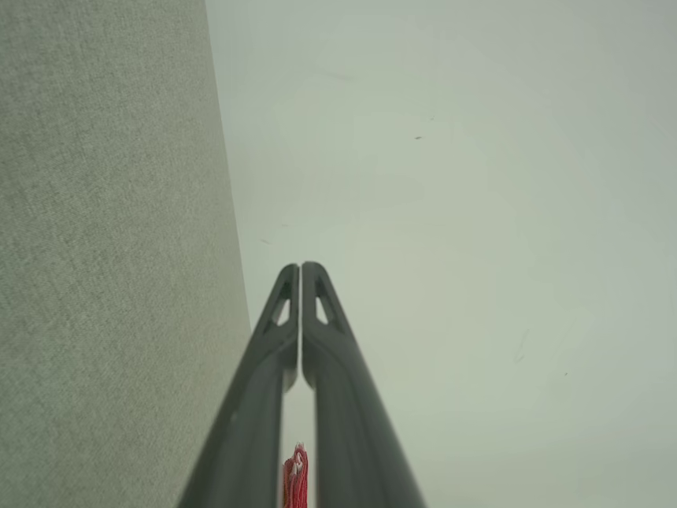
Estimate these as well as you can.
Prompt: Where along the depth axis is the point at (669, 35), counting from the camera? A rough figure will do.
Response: The range from the camera to the point at (669, 35) is 0.39 m.

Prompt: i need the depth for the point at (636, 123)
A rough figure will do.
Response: In this image, the depth of the point at (636, 123) is roughly 0.40 m.

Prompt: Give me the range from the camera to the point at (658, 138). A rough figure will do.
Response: The point at (658, 138) appears at a camera distance of 0.41 m.

